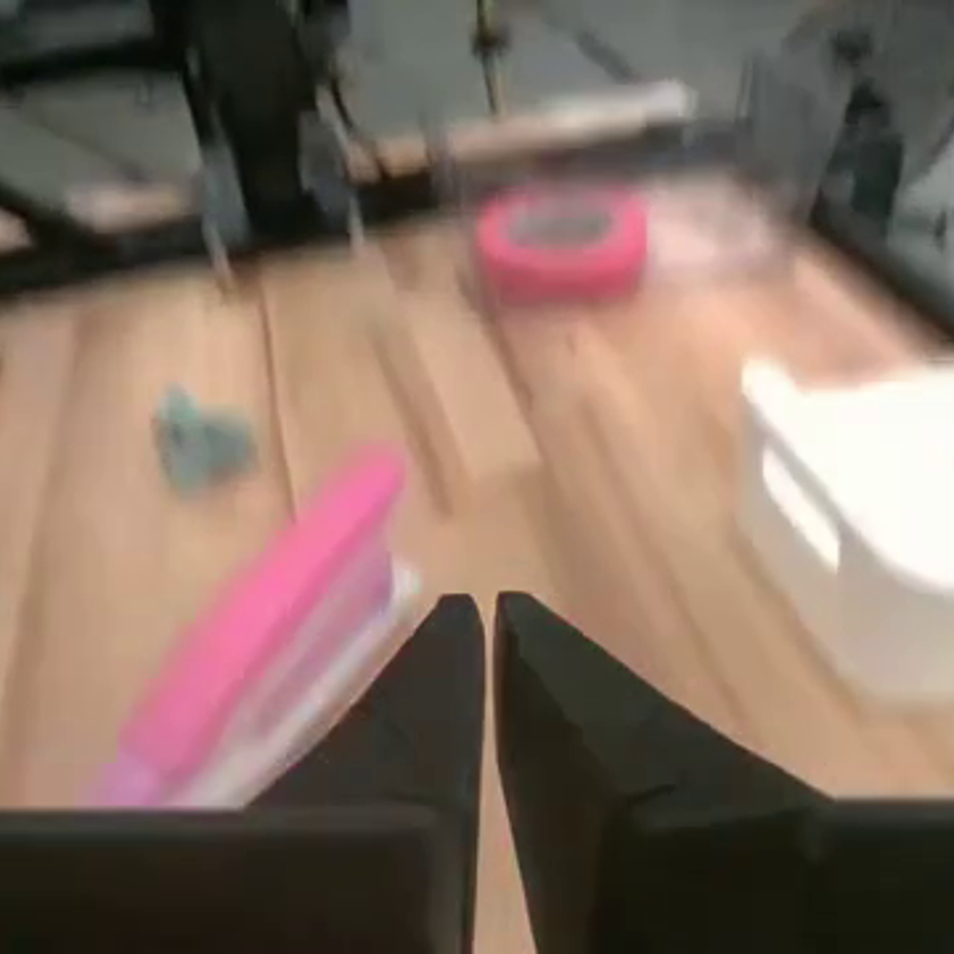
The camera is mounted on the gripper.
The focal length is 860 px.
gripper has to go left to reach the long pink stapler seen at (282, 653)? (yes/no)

yes

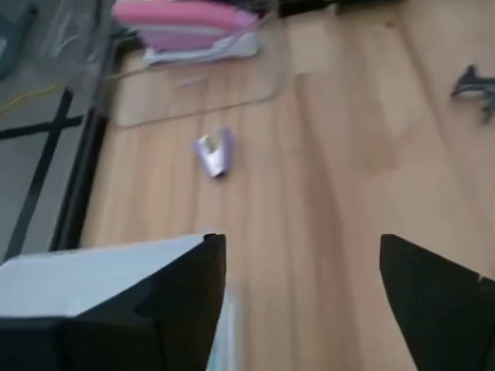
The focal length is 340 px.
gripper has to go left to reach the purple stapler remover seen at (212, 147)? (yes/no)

yes

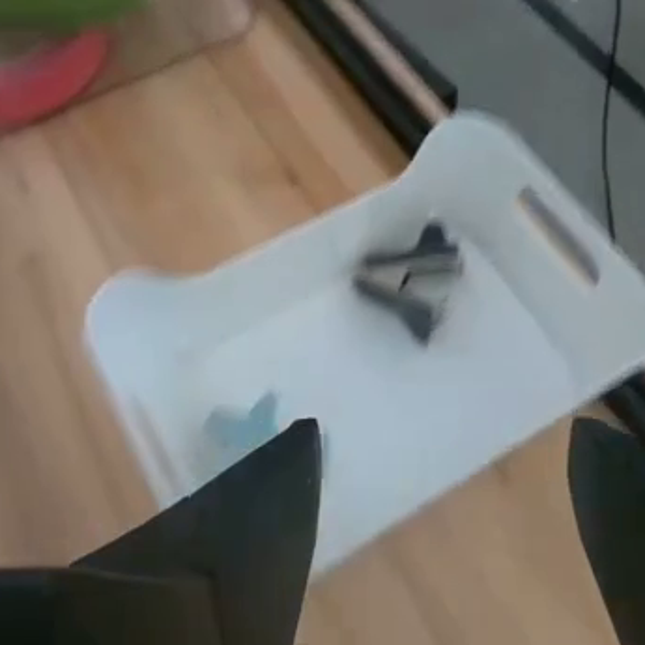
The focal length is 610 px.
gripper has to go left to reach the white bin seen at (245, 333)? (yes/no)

yes

